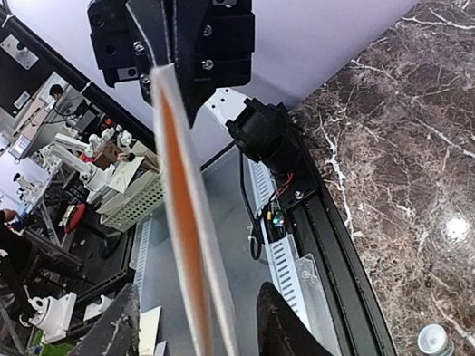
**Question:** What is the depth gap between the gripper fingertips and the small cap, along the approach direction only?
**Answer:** Approx. 1.1 centimetres

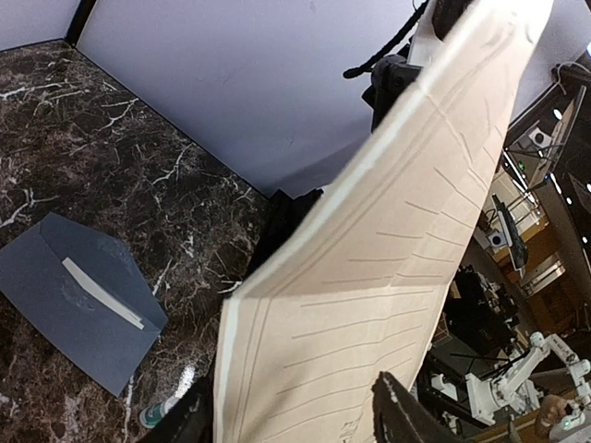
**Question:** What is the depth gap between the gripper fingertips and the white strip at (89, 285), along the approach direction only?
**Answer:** Approx. 20.8 centimetres

